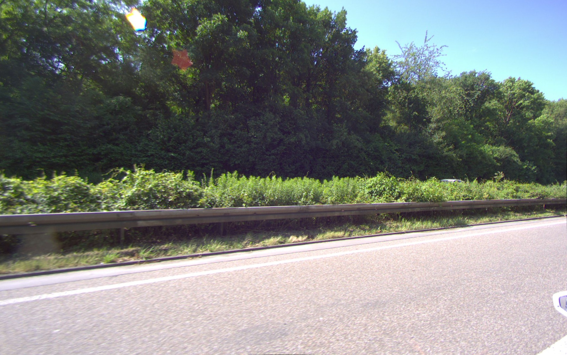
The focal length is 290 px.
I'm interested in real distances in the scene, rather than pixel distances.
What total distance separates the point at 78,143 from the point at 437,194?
2083cm

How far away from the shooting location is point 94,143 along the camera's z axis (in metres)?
19.5

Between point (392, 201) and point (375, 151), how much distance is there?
81.3ft

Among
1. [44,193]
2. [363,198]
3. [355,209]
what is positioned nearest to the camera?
[44,193]

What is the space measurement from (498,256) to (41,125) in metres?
23.3

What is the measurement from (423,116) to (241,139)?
96.0 ft

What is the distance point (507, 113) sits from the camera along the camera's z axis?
5696 centimetres

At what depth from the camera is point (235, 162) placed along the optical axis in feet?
86.4

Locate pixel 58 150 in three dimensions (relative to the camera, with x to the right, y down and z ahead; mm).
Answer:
(-14185, -1730, 18153)

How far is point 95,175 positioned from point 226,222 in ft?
53.1

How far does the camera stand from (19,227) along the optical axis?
4617 mm

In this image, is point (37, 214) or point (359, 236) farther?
point (359, 236)

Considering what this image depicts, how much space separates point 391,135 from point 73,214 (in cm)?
3892

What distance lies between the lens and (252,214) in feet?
22.0

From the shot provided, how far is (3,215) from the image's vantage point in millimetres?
4520

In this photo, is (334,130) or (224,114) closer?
(224,114)

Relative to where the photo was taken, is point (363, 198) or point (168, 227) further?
point (363, 198)

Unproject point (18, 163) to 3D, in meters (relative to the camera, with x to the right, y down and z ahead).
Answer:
(-16.16, -0.96, 17.58)

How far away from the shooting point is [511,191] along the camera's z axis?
14.1m

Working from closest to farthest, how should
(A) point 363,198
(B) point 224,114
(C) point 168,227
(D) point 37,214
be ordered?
(D) point 37,214, (C) point 168,227, (A) point 363,198, (B) point 224,114

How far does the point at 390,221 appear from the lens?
9.06 m

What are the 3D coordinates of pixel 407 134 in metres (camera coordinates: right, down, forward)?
(16.52, -5.84, 39.25)

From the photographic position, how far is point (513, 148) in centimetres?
5461
